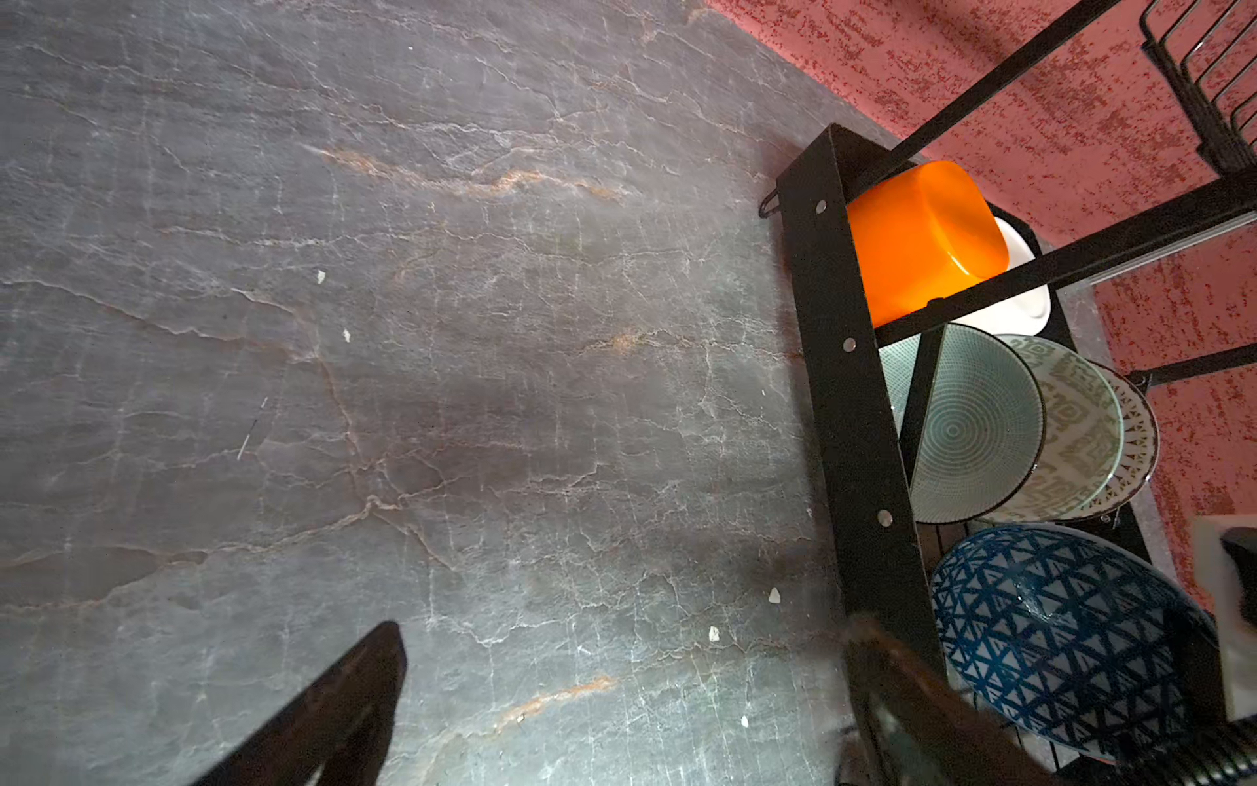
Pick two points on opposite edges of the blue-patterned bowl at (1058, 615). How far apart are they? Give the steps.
Real size ≈ 10.3 cm
Edges: (1026, 728), (1111, 544)
Size in the image = √((1111 - 1026)² + (728 - 544)²) = 203 px
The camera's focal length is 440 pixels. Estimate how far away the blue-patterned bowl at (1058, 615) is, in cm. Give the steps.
Distance = focal length · real size / size in the image = 440 · 10.3 / 203 = 22.3 cm
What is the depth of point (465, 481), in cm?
20.8
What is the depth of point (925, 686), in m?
0.072
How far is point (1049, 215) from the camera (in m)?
0.619
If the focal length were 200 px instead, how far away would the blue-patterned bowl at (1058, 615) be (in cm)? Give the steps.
Distance = focal length · real size / size in the image = 200 · 10.3 / 203 = 10.1 cm
